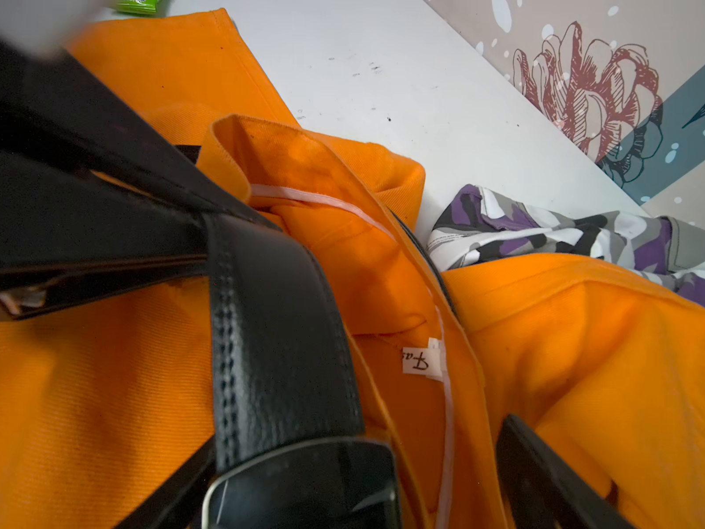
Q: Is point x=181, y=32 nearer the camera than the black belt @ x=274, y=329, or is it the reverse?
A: The black belt @ x=274, y=329.
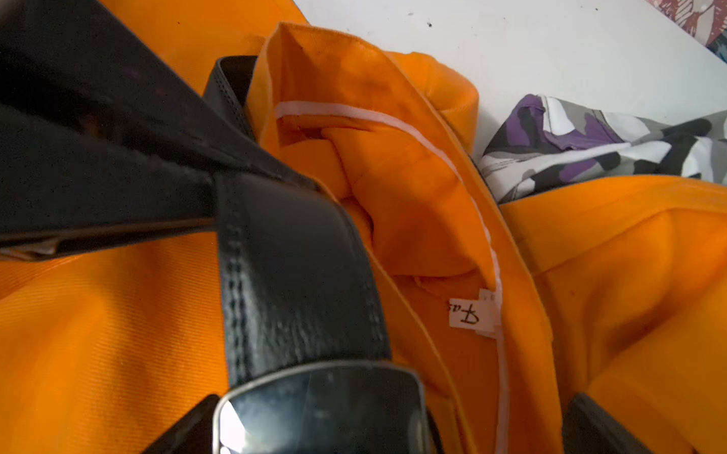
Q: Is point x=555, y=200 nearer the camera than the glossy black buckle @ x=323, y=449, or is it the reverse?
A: The glossy black buckle @ x=323, y=449.
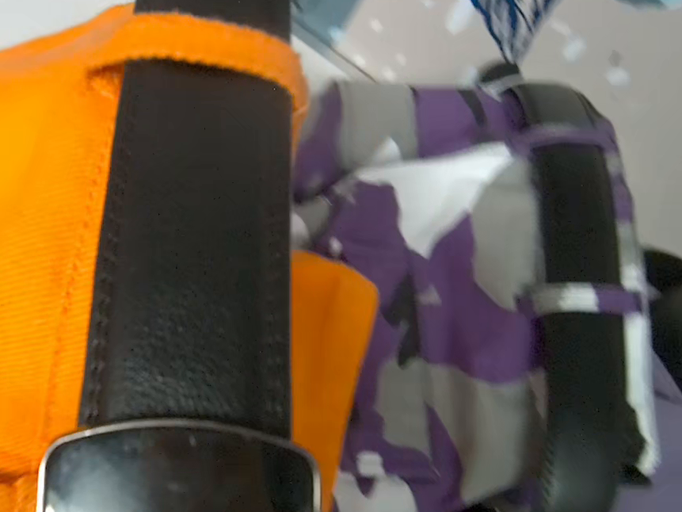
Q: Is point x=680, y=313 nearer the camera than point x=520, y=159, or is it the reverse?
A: Point x=520, y=159.
